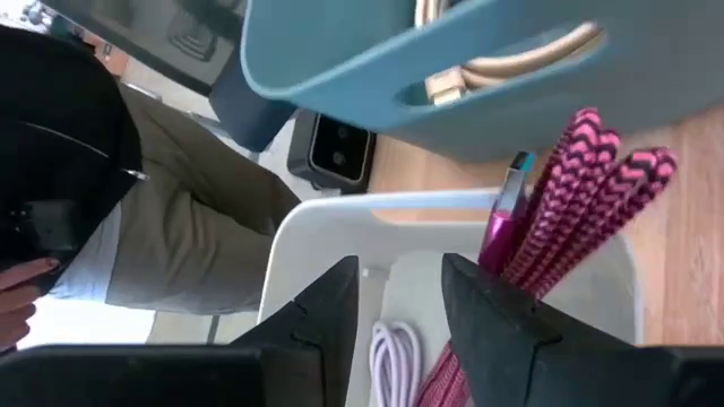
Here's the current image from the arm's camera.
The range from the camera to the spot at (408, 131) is 15 cm.
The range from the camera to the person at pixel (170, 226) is 56 cm.
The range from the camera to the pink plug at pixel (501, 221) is 10 cm.
